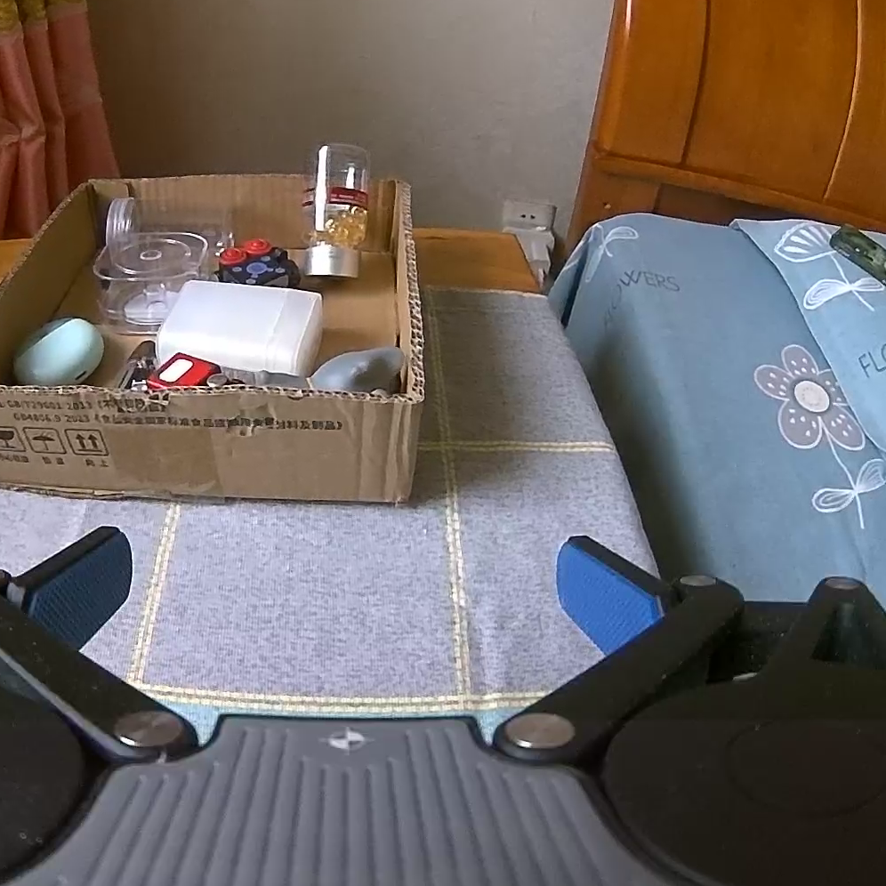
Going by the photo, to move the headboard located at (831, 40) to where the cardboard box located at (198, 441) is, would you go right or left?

left

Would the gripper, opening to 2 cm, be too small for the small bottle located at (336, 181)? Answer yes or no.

yes

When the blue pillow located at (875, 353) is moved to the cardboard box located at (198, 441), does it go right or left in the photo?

left

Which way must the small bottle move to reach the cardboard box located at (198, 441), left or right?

left

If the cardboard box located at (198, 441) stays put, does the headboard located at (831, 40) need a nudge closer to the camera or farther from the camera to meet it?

closer

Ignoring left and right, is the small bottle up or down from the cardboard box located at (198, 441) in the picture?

up

